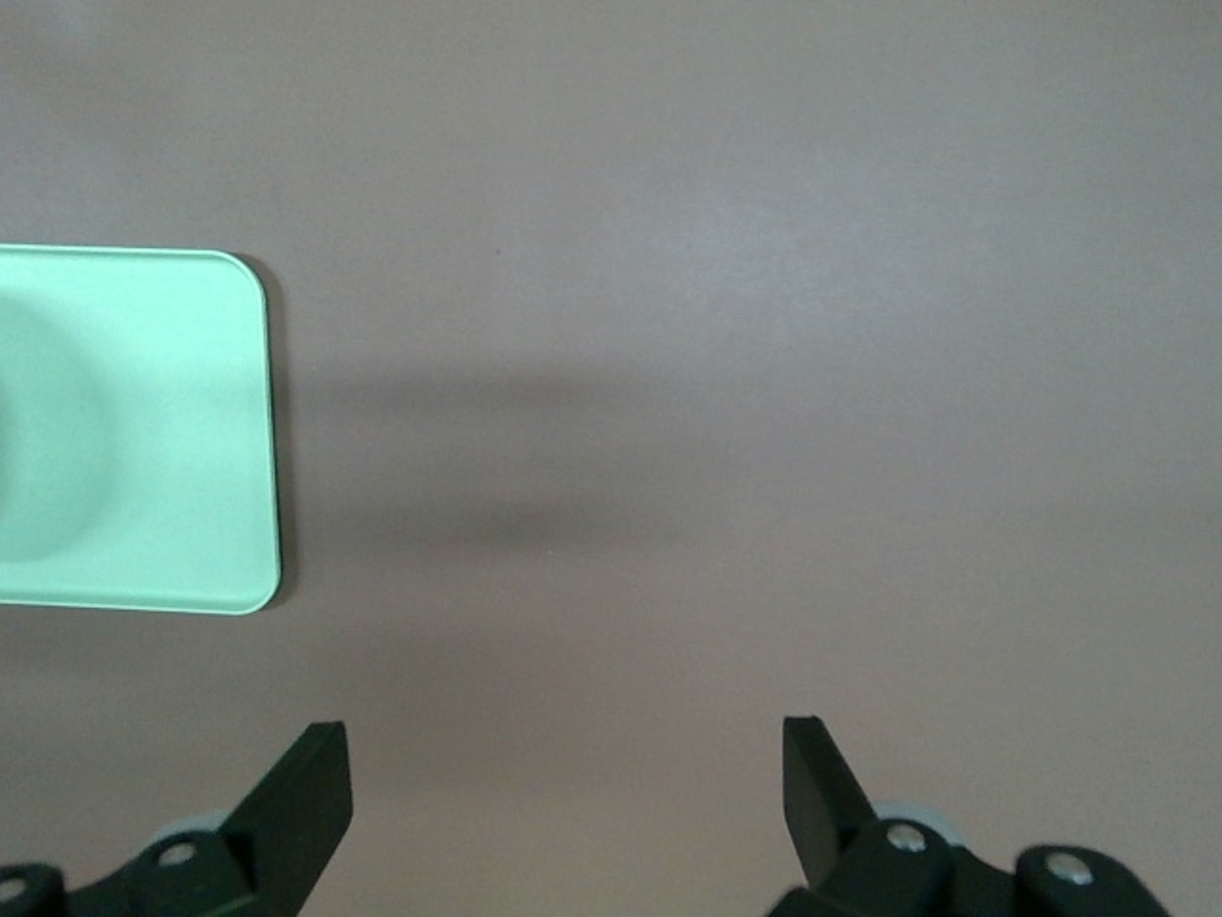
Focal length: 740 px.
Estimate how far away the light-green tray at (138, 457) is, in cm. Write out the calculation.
Actual size ~ 26.7 cm
Edges: (139, 251), (139, 608)
Size in pixels = 608 - 251 = 357 px
Depth = focal length * actual size / size in pixels = 740 * 26.7 / 357 = 55.3 cm
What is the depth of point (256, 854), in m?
0.113
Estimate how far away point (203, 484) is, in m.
0.542
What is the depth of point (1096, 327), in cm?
48.9
